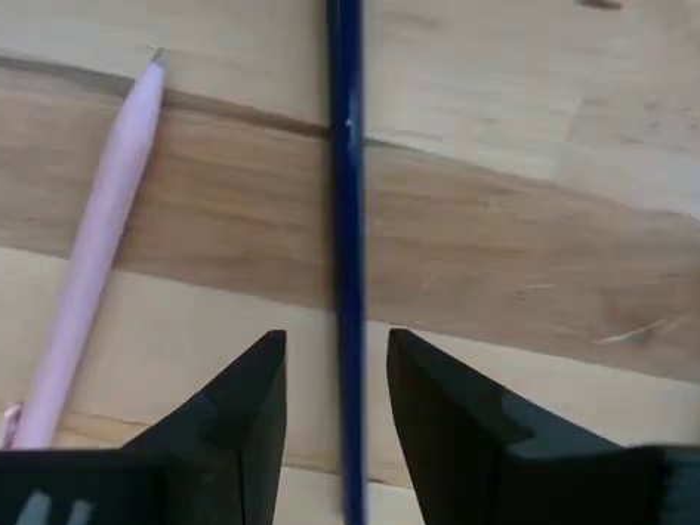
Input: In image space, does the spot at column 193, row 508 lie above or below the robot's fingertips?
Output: The spot at column 193, row 508 appears below the robot's fingertips in the image.
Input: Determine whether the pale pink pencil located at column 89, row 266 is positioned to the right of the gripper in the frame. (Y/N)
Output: N
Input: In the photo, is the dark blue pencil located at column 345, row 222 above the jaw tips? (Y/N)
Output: Y.
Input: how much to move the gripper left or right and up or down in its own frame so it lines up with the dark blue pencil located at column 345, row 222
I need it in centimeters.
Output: Shift 0.1 centimeters to the right and 2.6 centimeters up.
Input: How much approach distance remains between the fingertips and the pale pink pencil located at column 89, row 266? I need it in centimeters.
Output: It's 1.3 centimeters.
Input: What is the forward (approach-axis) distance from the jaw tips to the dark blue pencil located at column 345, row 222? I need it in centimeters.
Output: The dark blue pencil located at column 345, row 222: 1.5 centimeters.
